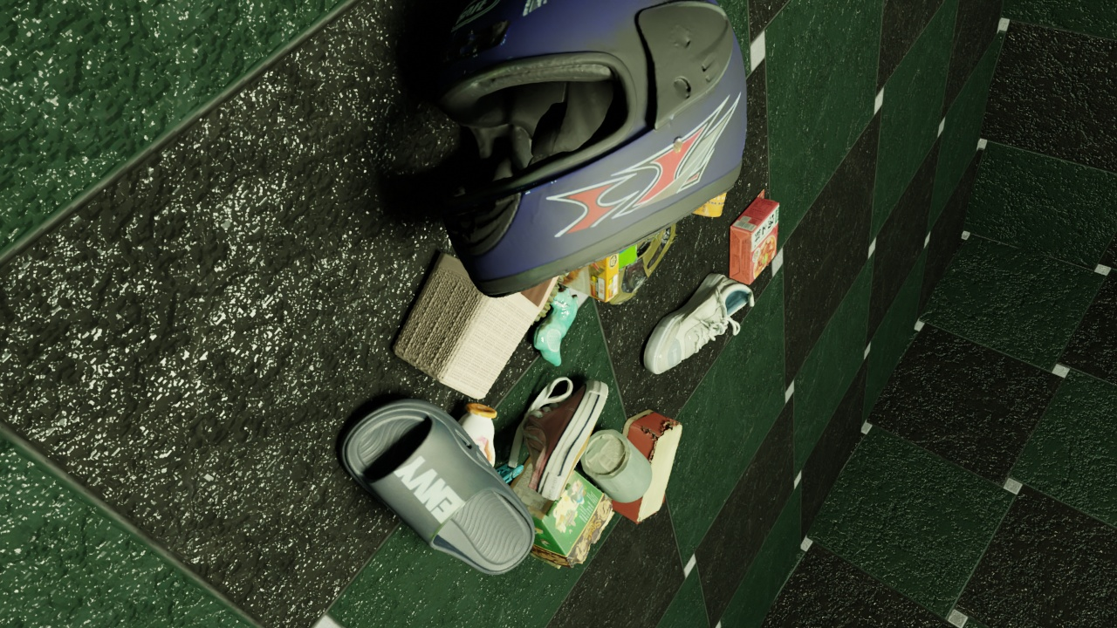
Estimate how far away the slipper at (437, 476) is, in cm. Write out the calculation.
Opposite edges: (365, 414), (527, 556)
Actual span parallel to the image plane ~ 21.9 cm
Span in pixels = sqrt((527 - 365)**2 + (556 - 414)**2) = 215 px
Focal length ~ 800 px
Distance = focal length * actual span / span in pixels = 800 * 21.9 / 215 = 81.5 cm
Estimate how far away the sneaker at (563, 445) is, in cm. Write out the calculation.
Opposite edges: (600, 381), (541, 498)
Actual span parallel to the image plane ~ 16.5 cm
Span in pixels = sqrt((600 - 541)**2 + (498 - 381)**2) = 131 px
Distance = focal length * actual span / span in pixels = 800 * 16.5 / 131 = 100.8 cm
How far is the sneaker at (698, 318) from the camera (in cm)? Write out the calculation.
Opposite edges: (651, 372), (744, 283)
Actual span parallel to the image plane ~ 20.5 cm
Span in pixels = sqrt((744 - 651)**2 + (372 - 283)**2) = 129 px
Distance = focal length * actual span / span in pixels = 800 * 20.5 / 129 = 127.1 cm
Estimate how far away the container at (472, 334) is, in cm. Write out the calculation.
Opposite edges: (539, 285), (483, 398)
Actual span parallel to the image plane ~ 12.5 cm
Span in pixels = sqrt((539 - 483)**2 + (398 - 285)**2) = 126 px
Distance = focal length * actual span / span in pixels = 800 * 12.5 / 126 = 79.4 cm
